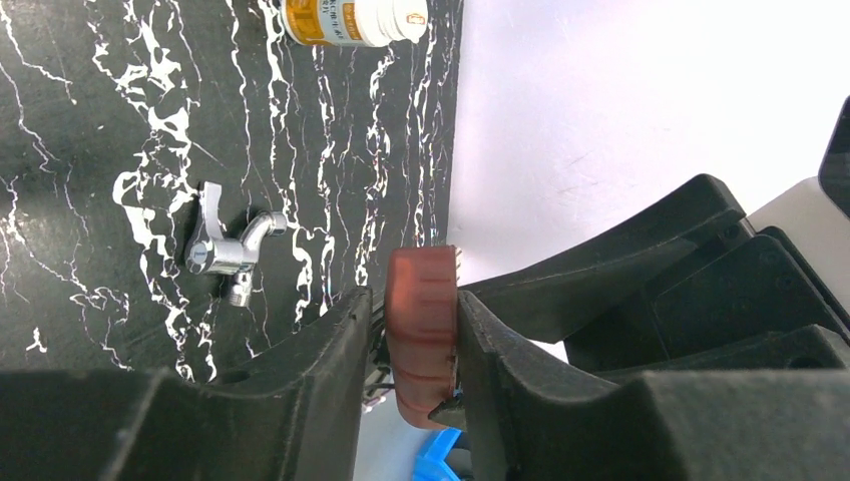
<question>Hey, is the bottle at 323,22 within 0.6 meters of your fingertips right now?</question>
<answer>yes</answer>
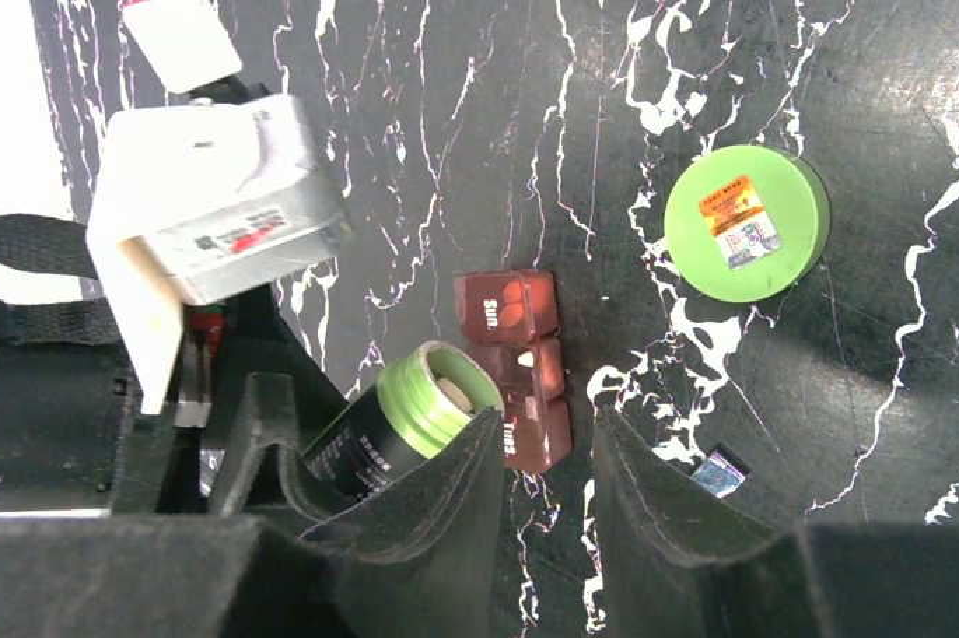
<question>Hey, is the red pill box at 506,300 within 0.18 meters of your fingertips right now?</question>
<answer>yes</answer>
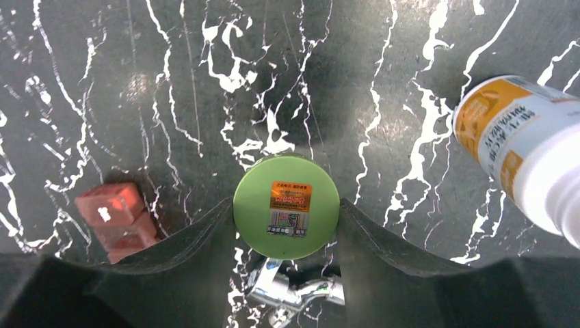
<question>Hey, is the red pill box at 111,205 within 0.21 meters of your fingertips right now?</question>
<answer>yes</answer>
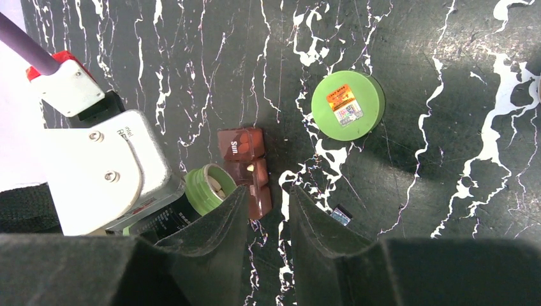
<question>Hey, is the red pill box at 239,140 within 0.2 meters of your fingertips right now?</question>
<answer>yes</answer>
